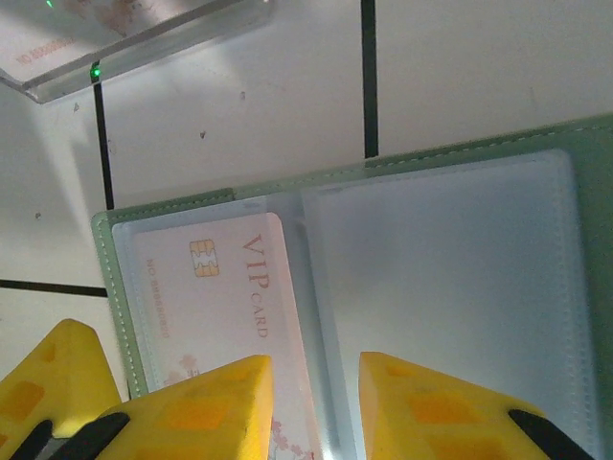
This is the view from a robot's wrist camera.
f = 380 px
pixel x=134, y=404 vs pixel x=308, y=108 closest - Pixel x=134, y=404
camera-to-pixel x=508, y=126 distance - 9 cm
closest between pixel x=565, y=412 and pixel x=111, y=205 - Pixel x=565, y=412
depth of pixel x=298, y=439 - 12 cm
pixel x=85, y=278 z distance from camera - 15 cm
